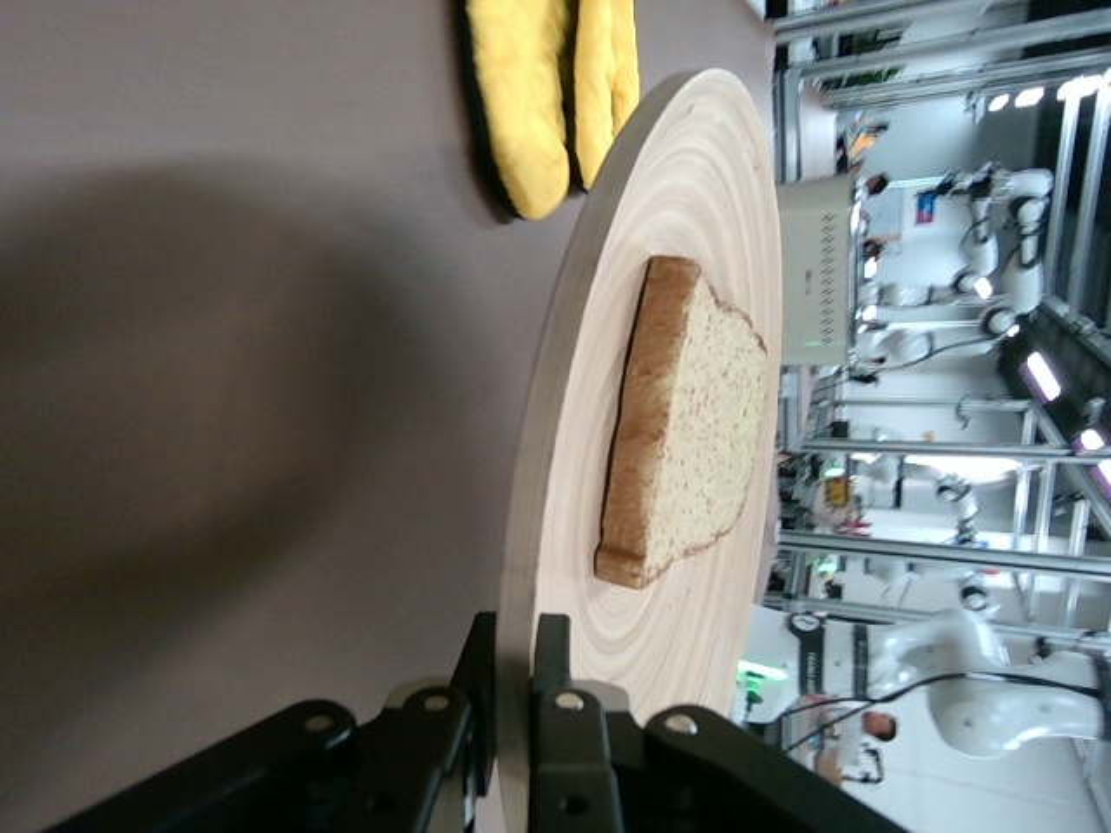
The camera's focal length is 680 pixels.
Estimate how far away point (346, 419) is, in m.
0.266
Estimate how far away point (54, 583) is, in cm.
16.9
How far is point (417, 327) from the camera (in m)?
0.306
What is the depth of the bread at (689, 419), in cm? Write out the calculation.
Physical span: about 9.4 cm
Endpoints: (664, 570), (711, 289)
Apparent span = sqrt((711 - 664)^2 + (570 - 289)^2) = 285 px
Distance from the camera = focal length * physical span / apparent span = 680 * 9.4 / 285 = 22.4 cm
